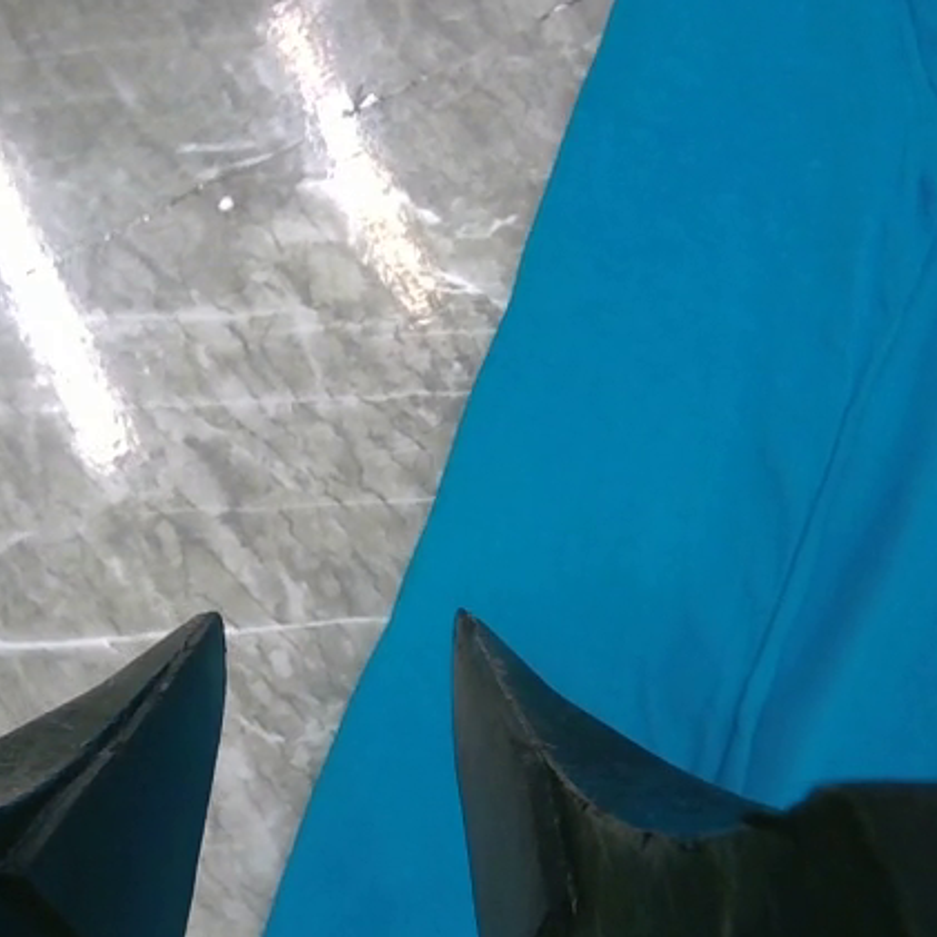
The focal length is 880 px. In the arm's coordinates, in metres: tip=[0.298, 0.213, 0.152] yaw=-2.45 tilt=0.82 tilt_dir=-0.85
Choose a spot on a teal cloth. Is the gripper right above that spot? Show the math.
Teal cloth: at (751, 499)
Where the gripper would land: (365, 561)
Error right in the image ≈ 0.125 m
Error up in the image ≈ 0.021 m
Image right, in the arm's axes = (cos(yaw), sin(yaw)) = (cos(-2.45), sin(-2.45)) = (-0.770, -0.638)
Image up, in the arm's axes = (-sin(yaw), cos(yaw)) = (0.638, -0.770)
Move = error right * image right + error up * image up = 0.125 * (-0.770, -0.638) + 0.021 * (0.638, -0.770) = (-0.083, -0.096) m
Goal = tip + move = (0.298, 0.213) + (-0.083, -0.096) = (0.215, 0.117) m
Length of the move = sqrt((-0.083)^2 + (-0.096)^2) = 0.127 m
Lined up (within 0.02 m)? 0.127 >= 0.02, so no
